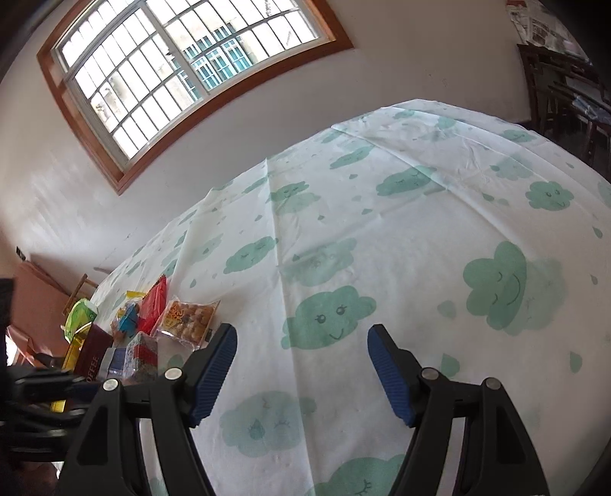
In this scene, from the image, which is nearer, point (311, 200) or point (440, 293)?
point (440, 293)

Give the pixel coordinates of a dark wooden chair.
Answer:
(561, 88)

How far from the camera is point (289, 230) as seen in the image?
0.25m

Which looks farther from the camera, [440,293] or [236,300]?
[236,300]

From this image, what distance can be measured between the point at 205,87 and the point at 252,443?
140.0 centimetres

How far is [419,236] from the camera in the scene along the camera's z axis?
0.16m

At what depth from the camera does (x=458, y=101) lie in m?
0.91

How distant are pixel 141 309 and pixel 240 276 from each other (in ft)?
0.62

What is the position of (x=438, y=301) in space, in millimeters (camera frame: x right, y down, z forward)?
(82, 23, 122)

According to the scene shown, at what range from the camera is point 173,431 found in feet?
0.15

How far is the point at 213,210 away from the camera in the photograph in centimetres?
41.8

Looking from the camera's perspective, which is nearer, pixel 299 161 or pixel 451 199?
pixel 451 199

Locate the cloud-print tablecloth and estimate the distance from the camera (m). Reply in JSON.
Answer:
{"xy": [382, 228], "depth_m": 0.186}

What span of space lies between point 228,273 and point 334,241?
122 millimetres

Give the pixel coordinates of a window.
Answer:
[172, 72]

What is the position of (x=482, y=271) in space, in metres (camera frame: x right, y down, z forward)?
(0.116, 0.005, 0.117)

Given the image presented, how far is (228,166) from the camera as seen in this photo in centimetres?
110.4

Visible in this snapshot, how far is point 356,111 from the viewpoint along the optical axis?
979 mm

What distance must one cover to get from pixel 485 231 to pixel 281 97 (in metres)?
1.12

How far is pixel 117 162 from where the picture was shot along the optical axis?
1.04m

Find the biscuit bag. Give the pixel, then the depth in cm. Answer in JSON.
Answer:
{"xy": [189, 316], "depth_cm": 19.7}
